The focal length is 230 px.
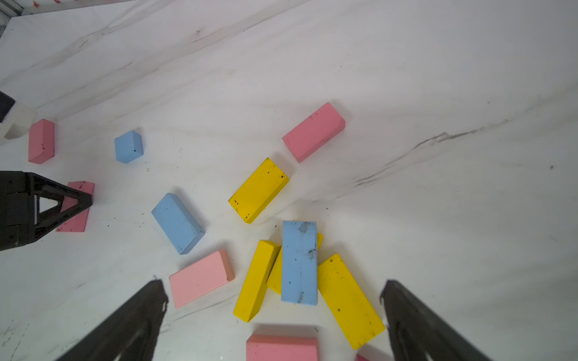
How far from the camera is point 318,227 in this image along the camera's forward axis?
0.225 metres

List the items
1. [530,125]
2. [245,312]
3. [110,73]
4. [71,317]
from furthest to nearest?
1. [110,73]
2. [71,317]
3. [530,125]
4. [245,312]

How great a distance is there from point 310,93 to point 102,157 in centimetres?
29.5

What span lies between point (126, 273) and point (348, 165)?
0.272 metres

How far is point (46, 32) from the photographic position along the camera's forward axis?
15.36 inches

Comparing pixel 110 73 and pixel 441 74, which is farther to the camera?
pixel 110 73

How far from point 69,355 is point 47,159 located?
0.401m

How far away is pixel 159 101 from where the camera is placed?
0.297m

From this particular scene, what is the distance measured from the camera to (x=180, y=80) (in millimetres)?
299

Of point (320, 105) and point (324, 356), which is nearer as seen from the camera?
point (324, 356)

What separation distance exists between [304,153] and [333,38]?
14.7 centimetres

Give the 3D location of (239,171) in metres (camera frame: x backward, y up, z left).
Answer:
(-0.253, 0.011, 0.058)

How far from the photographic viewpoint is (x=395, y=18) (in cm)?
26.3

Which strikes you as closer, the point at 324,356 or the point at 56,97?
the point at 324,356

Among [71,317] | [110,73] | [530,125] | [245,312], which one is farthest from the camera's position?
[110,73]

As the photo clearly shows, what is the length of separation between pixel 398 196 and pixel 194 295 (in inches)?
8.40

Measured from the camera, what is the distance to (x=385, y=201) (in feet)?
0.723

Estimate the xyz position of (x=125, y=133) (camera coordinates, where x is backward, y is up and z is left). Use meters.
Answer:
(-0.276, 0.058, 0.216)

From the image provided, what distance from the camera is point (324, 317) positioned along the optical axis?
20.7cm

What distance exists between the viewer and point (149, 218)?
0.259 metres

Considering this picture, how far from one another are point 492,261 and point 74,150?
0.502m

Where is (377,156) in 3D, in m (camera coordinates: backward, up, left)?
(-0.231, 0.023, -0.087)

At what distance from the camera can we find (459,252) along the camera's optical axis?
0.664 ft
